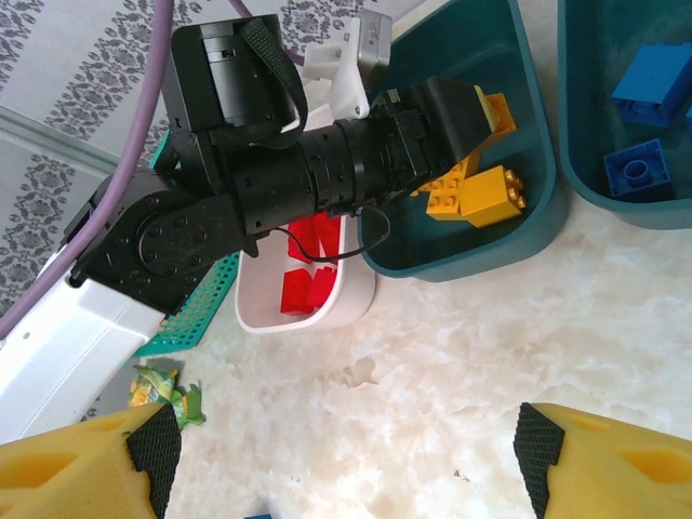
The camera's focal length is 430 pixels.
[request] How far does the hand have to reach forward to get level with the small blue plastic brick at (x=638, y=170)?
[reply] 21 centimeters
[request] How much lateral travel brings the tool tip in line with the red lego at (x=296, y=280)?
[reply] left 5 centimeters
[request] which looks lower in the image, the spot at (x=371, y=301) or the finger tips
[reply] the finger tips
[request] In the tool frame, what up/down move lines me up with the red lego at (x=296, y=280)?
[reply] down 15 centimeters
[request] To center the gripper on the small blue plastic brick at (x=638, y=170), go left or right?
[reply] right
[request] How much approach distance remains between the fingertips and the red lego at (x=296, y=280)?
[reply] 35 centimeters
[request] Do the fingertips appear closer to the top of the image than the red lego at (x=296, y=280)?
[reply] no
